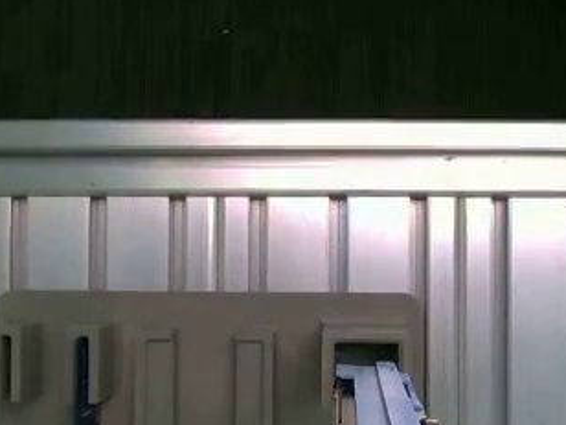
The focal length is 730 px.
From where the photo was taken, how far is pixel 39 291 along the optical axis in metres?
0.36

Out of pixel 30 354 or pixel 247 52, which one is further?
pixel 247 52

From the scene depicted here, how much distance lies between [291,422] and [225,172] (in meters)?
0.12

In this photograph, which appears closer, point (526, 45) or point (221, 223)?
point (221, 223)

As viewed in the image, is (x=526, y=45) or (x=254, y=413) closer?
(x=254, y=413)

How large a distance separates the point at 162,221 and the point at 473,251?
0.504ft

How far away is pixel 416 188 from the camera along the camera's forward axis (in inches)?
13.98

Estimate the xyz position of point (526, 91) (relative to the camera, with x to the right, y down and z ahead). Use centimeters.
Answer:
(39.7, -19.8, 116.0)

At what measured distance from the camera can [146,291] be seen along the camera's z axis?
35.7 cm

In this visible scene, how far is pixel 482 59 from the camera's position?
1168 millimetres

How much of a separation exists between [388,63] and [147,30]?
1.308 ft

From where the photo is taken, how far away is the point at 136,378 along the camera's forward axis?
1.134 ft

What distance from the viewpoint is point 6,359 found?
0.34 meters

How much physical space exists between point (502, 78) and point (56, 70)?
0.73 metres

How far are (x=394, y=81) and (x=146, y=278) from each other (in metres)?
0.89

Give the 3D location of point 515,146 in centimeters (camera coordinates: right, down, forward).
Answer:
(11.5, -3.3, 35.1)

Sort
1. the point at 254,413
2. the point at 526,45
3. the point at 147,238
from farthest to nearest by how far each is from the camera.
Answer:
the point at 526,45 > the point at 147,238 > the point at 254,413

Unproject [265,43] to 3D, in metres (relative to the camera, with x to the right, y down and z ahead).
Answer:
(-0.026, -0.276, 1.204)

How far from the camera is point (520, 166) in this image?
35.1cm

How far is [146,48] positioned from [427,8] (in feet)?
1.53

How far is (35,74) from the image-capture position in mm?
1239

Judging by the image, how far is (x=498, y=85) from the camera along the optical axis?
116.4 centimetres

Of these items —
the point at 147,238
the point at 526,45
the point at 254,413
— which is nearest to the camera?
the point at 254,413
